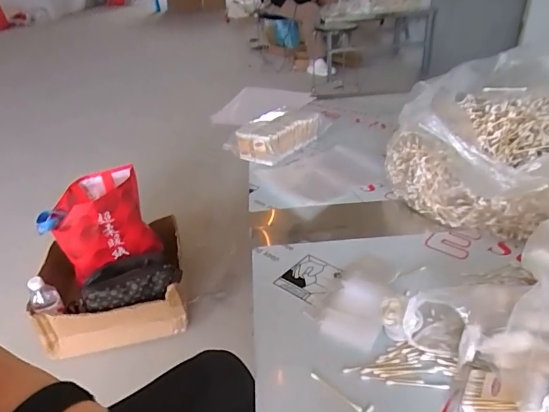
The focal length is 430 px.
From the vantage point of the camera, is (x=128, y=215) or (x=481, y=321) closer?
(x=481, y=321)

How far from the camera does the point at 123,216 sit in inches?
44.98

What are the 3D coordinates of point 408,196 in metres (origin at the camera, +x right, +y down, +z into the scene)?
(0.252, -0.019, 0.815)

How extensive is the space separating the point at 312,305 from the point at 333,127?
2.493 ft

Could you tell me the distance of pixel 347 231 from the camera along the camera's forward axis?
0.762 m

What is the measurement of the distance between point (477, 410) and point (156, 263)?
883 millimetres

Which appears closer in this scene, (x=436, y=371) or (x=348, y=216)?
(x=436, y=371)

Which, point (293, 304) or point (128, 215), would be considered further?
point (128, 215)

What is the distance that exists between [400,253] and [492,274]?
0.442 feet

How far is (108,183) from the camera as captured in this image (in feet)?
4.110

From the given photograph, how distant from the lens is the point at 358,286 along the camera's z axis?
0.618 m

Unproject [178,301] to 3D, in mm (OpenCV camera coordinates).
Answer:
(-251, 250, 1126)

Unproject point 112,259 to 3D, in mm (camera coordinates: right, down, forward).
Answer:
(-436, 143, 1154)

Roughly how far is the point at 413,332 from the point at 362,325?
2.64 inches

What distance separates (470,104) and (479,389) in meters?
0.580

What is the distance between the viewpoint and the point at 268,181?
947 millimetres

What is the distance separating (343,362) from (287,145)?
653 millimetres

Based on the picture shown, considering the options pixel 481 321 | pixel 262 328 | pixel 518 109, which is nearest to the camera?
pixel 481 321

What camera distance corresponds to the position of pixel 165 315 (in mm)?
1123

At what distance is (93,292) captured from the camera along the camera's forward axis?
3.587 feet

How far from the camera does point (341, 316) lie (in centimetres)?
58.9

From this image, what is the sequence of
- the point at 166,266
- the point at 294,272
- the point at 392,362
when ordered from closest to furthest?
1. the point at 392,362
2. the point at 294,272
3. the point at 166,266

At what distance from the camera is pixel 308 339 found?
567mm
